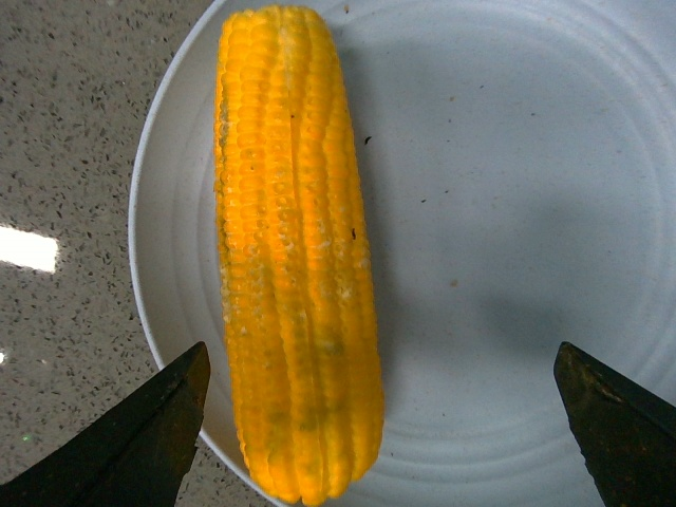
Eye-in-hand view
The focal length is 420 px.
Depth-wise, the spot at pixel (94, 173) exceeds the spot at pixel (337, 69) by 2 inches.
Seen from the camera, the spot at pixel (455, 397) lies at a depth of 6 inches.
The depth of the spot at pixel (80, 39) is 7 inches.
